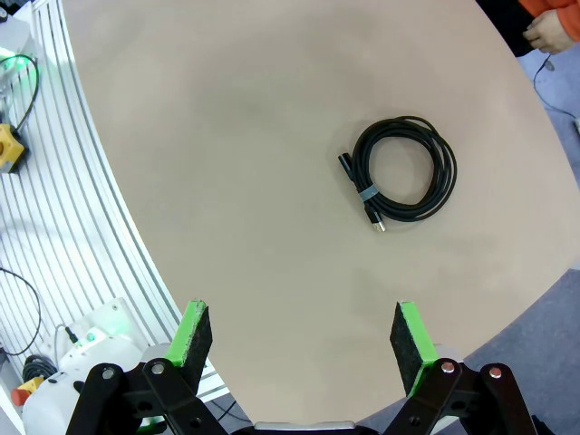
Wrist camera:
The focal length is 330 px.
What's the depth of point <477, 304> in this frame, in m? 0.376 m.
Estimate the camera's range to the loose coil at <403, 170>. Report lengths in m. 0.377 m.
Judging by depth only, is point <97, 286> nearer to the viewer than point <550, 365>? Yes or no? Yes.
